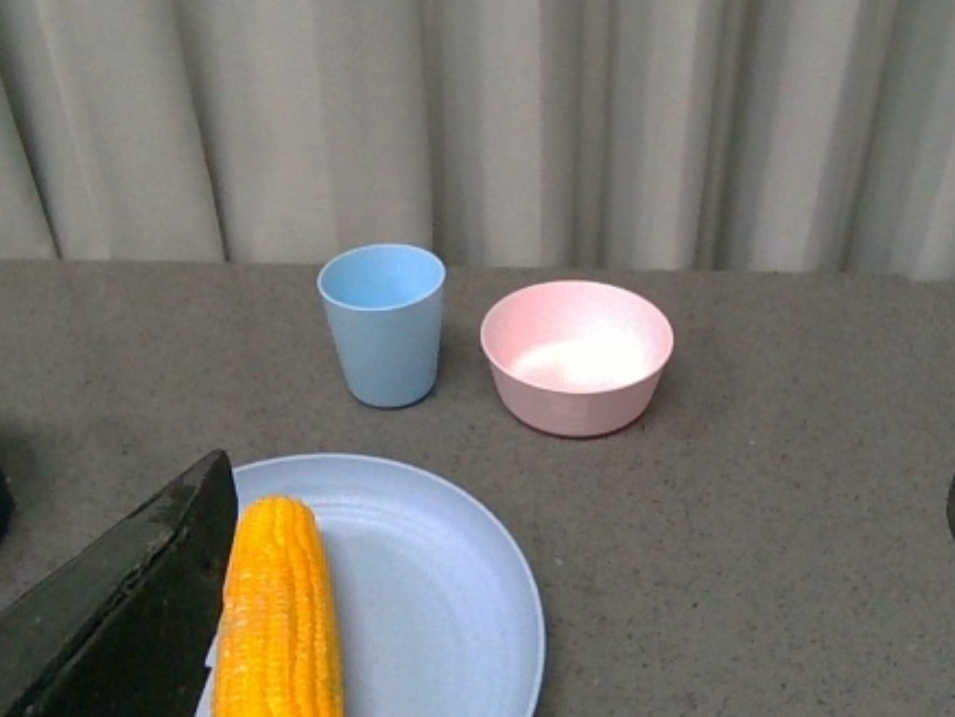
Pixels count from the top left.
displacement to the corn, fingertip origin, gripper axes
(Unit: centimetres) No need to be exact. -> 9cm left; 23cm down; 12cm forward
